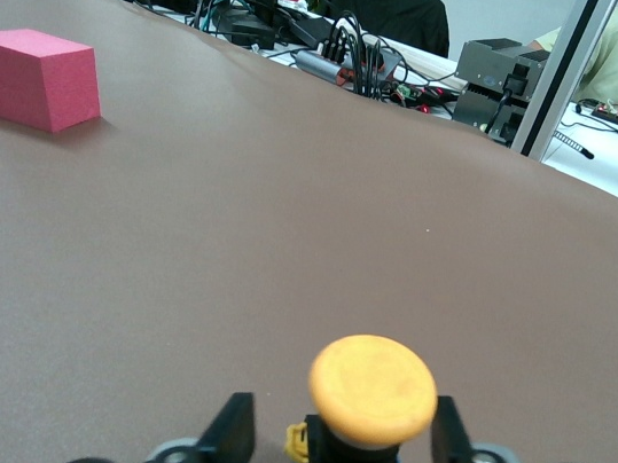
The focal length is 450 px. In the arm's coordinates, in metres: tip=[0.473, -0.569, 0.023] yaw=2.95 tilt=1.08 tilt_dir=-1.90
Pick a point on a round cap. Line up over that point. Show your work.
Round cap: pixel (374, 389)
Going straight down, the gripper lands at: (342, 431)
Error right in the picture ≈ 0.002 m
Error up in the picture ≈ -0.016 m (measured in the arm's xy plane; from this camera angle, the point appears above the landing spot)
Picture right, in the arm's axes = (cos(yaw), sin(yaw)) = (cos(2.95), sin(2.95)) = (-0.982, 0.190)
Picture up, in the arm's axes = (-sin(yaw), cos(yaw)) = (-0.190, -0.982)
Move = error right * picture right + error up * picture up = 0.002 * (-0.982, 0.190) + (-0.016) * (-0.190, -0.982) = (0.001, 0.016) m
New position = tip + move = (0.473, -0.569) + (0.001, 0.016) = (0.474, -0.553) m
Distance to move = sqrt(0.001^2 + 0.016^2) = 0.016 m
Lined up to begin with (within 0.02 m)? 0.016 < 0.02, so yes
